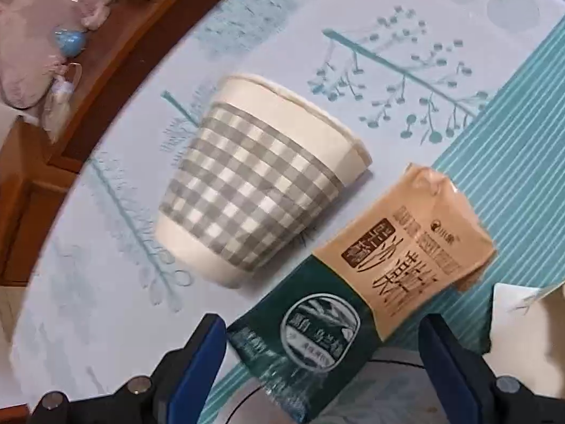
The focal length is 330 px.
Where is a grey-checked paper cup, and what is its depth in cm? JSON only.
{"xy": [257, 179], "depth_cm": 13.3}
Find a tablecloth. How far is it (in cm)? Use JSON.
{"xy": [562, 131], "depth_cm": 13.4}
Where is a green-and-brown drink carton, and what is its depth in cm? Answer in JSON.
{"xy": [364, 291], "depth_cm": 12.0}
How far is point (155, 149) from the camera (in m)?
0.21
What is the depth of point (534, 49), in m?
0.14
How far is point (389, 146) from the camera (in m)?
0.16
